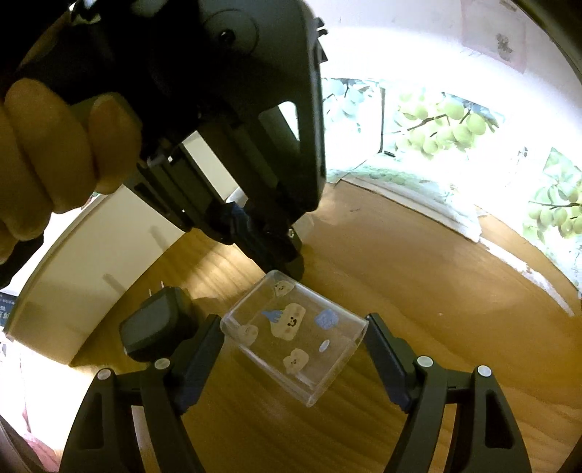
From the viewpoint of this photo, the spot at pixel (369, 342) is 9.9 centimetres away.
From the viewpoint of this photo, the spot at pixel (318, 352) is 10.0 centimetres away.
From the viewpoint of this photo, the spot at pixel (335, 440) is 8.9 centimetres away.
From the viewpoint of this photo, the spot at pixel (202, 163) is 16.9 centimetres away.
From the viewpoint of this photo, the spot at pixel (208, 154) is 16.9 centimetres away.
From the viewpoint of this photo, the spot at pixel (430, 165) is 21.8 centimetres away.
